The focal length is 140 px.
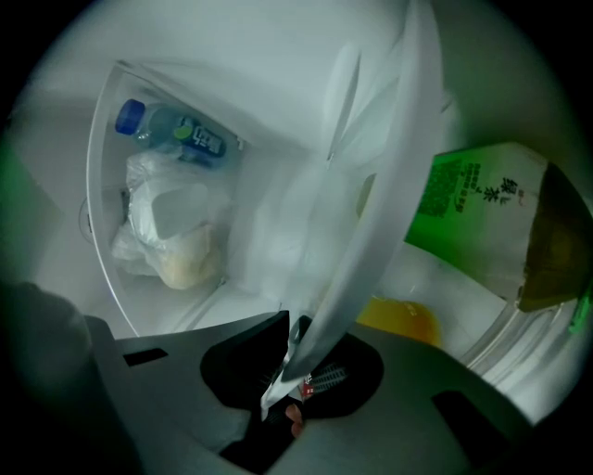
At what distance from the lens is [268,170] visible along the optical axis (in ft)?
0.960

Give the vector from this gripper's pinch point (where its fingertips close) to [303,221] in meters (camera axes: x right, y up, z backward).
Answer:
(0.023, 0.099, -0.210)

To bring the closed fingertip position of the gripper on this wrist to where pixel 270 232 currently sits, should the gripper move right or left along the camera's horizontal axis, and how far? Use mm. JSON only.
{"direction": "left", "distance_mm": 58}

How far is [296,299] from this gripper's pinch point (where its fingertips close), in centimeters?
29.8

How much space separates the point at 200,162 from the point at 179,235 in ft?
0.407

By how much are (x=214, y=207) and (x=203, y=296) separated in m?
0.240

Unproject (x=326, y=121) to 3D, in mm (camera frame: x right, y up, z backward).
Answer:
(34, 136, -130)

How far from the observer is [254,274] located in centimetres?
38.5

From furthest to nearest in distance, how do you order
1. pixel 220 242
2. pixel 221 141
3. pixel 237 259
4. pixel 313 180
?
pixel 237 259
pixel 220 242
pixel 313 180
pixel 221 141

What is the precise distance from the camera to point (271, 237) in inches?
13.46

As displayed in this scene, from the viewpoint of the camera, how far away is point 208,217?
0.839 ft

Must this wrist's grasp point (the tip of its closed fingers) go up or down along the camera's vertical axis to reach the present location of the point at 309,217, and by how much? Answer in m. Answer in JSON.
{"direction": "up", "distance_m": 0.107}

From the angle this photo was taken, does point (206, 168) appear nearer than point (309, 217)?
Yes

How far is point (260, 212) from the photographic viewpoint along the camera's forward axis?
0.326 m

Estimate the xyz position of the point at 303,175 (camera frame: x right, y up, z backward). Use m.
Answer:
(0.015, 0.142, -0.286)

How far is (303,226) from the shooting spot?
1.051ft

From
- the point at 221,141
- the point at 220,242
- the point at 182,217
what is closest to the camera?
the point at 182,217

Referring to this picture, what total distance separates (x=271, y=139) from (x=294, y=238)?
0.713 ft

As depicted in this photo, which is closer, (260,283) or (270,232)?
(270,232)

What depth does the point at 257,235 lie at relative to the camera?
0.346 meters

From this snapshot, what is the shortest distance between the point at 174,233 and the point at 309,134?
0.832 feet

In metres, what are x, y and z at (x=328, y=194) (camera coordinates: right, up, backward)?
(0.068, 0.100, -0.284)

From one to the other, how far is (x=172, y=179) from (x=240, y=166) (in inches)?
7.03

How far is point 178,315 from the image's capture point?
245 millimetres

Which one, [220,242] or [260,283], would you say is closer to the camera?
[220,242]

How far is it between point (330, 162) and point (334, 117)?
0.153 m

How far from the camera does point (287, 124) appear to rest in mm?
162
